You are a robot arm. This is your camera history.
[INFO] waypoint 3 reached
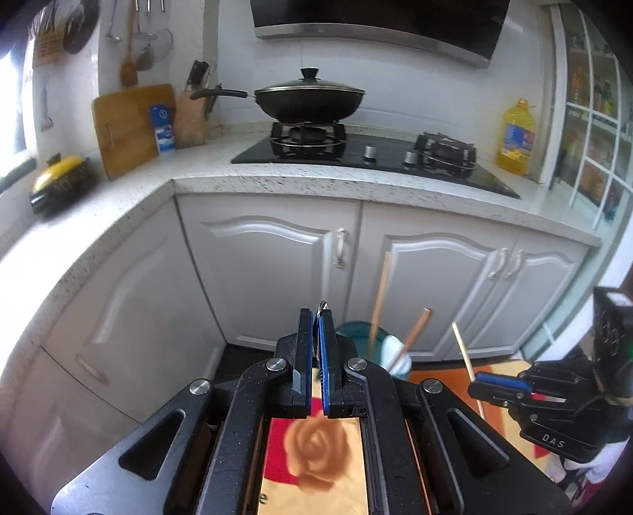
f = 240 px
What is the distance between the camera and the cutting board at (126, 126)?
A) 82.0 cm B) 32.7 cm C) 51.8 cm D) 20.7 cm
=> C
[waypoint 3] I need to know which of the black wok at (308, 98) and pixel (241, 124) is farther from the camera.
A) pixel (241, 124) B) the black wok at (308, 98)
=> A
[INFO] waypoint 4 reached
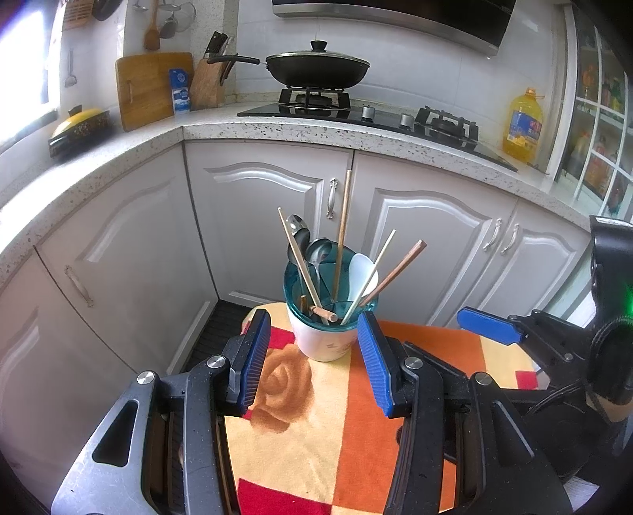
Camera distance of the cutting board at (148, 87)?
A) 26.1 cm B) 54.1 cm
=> B
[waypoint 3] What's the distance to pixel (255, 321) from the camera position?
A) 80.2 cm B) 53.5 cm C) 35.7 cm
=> A
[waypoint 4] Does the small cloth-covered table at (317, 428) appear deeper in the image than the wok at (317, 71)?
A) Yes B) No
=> B
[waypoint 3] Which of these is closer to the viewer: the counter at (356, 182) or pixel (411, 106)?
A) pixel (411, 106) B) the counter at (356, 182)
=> B
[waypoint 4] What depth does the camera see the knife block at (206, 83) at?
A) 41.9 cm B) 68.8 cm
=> B
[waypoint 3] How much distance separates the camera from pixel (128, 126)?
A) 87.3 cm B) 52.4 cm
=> B
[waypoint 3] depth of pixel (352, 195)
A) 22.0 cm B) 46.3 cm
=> B
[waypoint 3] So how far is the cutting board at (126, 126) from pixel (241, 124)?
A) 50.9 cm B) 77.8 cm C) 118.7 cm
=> A
